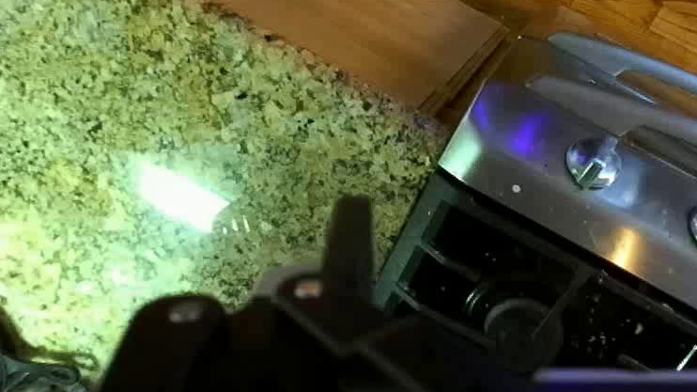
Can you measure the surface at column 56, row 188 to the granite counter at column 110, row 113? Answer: 124 millimetres.
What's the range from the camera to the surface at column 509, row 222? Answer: 645 millimetres.
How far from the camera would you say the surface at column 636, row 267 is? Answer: 616 millimetres.
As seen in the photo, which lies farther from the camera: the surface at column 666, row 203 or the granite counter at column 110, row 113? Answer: The granite counter at column 110, row 113.
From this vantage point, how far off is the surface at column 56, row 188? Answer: 820 millimetres.
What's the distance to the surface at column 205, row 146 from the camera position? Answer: 736 millimetres.
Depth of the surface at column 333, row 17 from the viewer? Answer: 751 millimetres.
